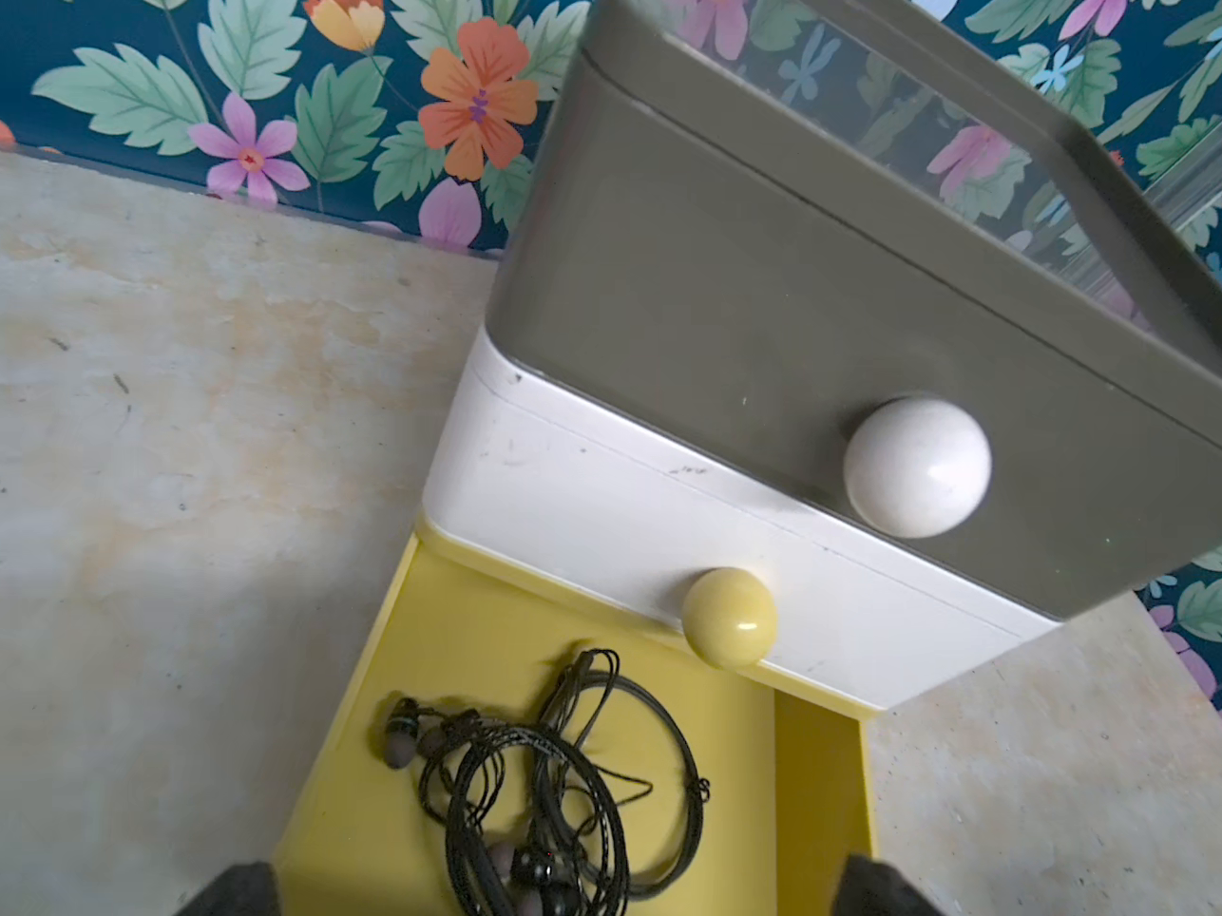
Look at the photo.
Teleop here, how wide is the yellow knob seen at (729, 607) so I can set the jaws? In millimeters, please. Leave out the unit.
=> 27
